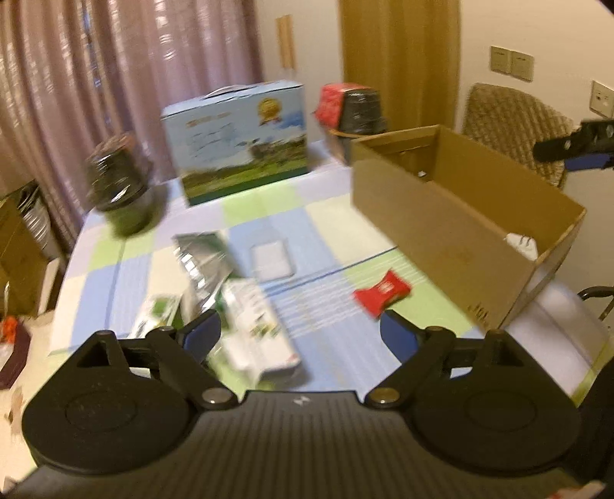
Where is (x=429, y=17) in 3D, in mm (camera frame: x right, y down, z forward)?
(411, -725, 632)

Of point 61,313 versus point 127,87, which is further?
point 127,87

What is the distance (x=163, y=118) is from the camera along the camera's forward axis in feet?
1.431

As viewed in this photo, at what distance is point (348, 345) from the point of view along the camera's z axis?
1.016 feet

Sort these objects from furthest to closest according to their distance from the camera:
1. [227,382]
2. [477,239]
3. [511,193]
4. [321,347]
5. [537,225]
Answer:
[511,193] → [537,225] → [321,347] → [227,382] → [477,239]

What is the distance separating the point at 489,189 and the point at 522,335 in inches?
10.62

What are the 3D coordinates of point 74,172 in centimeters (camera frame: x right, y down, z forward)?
(-121.0, -38.2, 113.6)

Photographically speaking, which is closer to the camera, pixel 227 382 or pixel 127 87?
pixel 227 382

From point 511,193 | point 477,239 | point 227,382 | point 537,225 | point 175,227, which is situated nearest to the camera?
point 477,239

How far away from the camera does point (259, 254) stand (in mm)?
439

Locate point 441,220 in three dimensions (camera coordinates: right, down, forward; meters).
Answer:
(0.163, -0.028, 0.306)

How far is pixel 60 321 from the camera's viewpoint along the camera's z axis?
0.344 meters

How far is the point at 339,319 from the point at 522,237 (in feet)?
1.066

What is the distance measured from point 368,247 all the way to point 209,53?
1.290 metres

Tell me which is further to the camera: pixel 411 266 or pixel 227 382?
pixel 411 266

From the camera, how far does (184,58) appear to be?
109.7 centimetres

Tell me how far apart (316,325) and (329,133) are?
45.2 centimetres

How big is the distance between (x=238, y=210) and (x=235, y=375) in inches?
12.97

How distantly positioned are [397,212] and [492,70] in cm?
78.2

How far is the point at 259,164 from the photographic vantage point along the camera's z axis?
56.7 centimetres

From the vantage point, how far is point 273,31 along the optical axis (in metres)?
0.955

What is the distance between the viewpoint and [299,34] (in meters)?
0.791

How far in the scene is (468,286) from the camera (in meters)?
0.295
